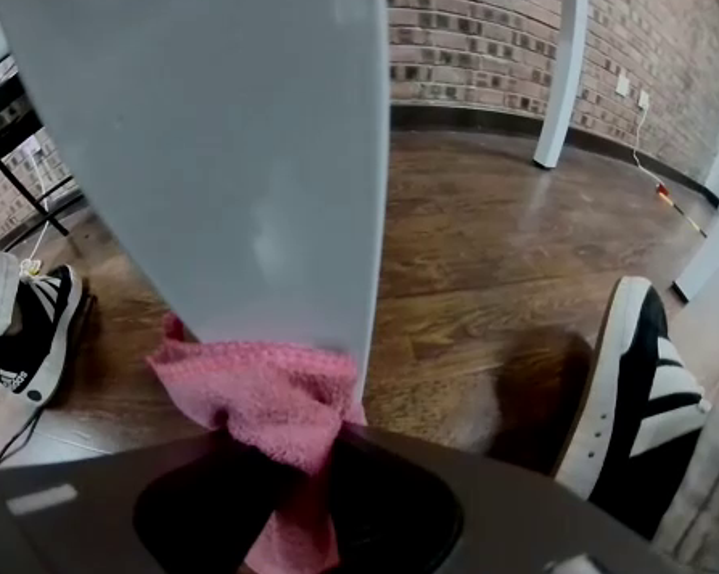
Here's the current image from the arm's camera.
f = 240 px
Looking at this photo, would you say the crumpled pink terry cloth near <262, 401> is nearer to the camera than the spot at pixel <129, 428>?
yes
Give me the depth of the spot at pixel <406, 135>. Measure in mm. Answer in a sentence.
The distance between the lens and the spot at pixel <406, 135> is 756 mm.
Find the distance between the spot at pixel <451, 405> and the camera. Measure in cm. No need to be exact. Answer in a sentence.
From the lens, the spot at pixel <451, 405> is about 20 cm away.
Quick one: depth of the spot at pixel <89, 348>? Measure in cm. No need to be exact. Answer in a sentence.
Measured from the camera, the spot at pixel <89, 348> is 21 cm away.
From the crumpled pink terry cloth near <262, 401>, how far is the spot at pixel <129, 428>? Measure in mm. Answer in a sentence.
As the crow flies, the crumpled pink terry cloth near <262, 401> to the spot at pixel <129, 428> is 240 mm.
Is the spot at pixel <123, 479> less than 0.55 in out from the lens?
no
